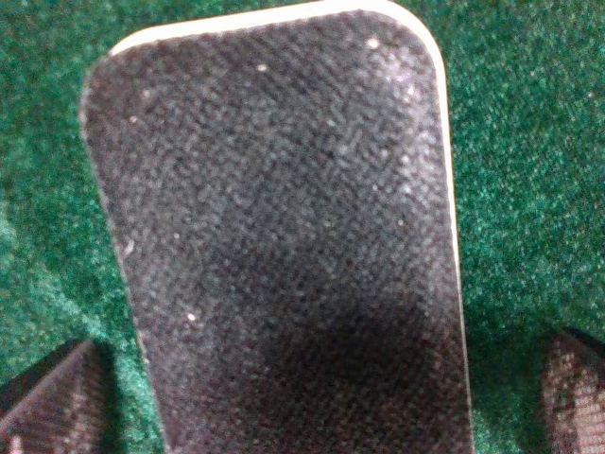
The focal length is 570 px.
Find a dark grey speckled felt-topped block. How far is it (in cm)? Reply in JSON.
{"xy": [285, 237], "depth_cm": 8.9}
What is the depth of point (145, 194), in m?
0.087
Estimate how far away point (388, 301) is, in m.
0.092
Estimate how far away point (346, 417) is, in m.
0.097
